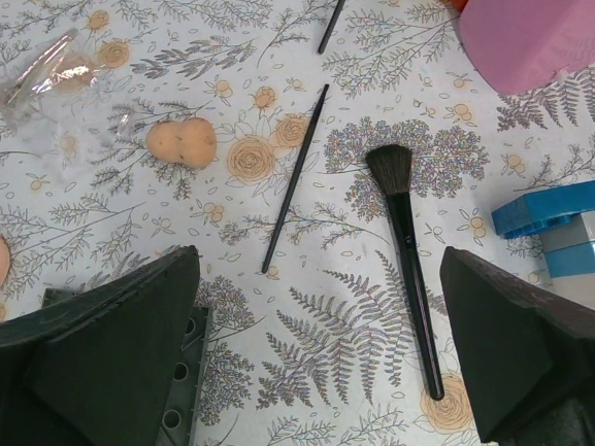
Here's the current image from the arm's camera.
### Tell me the sideways distance I'd have to cover to line up with the big black makeup brush located at [389, 160].
A) 5.3 centimetres right
B) 5.3 centimetres left
A)

### Please report the distance between the fingertips and the thin black pencil located at [316, 115].
A) 11.1 centimetres
B) 23.6 centimetres
C) 50.2 centimetres
D) 5.2 centimetres
B)

### How far must you still advance to be level with the big black makeup brush located at [389, 160]?
A) 16.4 centimetres
B) 25.2 centimetres
C) 59.2 centimetres
D) 38.6 centimetres
A)

